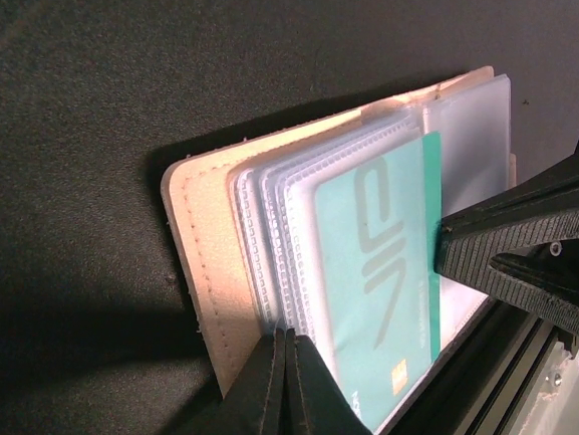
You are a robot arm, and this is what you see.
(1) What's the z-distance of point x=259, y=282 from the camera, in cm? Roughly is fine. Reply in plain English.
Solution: Looking through the camera, point x=259, y=282 is about 9cm away.
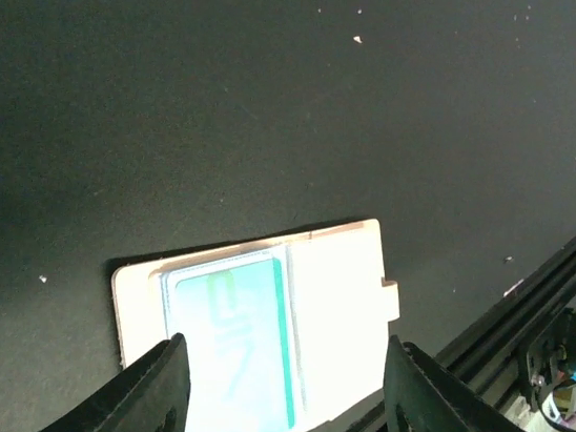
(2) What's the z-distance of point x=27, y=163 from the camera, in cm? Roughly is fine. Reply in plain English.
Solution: Looking through the camera, point x=27, y=163 is about 14cm away.
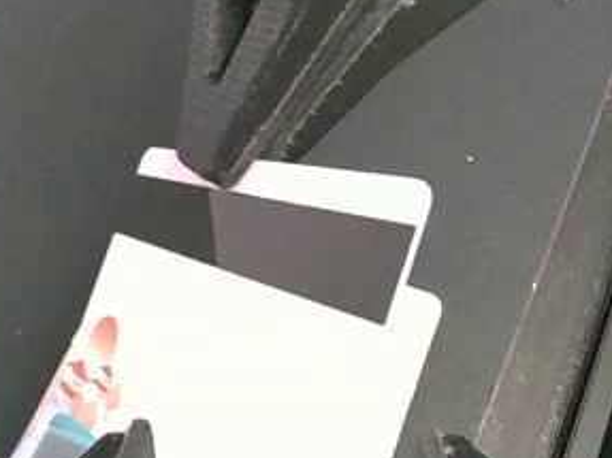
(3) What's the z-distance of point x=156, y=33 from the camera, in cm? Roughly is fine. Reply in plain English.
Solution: Looking through the camera, point x=156, y=33 is about 34cm away.
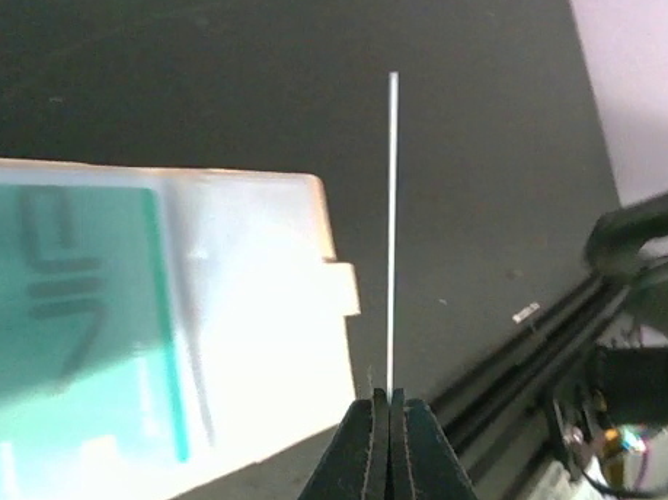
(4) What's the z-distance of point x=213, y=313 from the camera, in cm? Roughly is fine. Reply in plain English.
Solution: Looking through the camera, point x=213, y=313 is about 19cm away.
